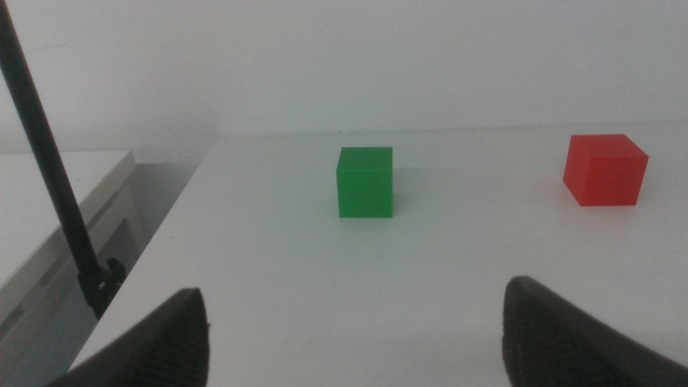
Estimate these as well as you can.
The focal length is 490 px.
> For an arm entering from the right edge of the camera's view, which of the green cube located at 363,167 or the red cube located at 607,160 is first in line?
The red cube.
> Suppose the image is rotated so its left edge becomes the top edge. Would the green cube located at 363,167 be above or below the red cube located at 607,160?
Above.
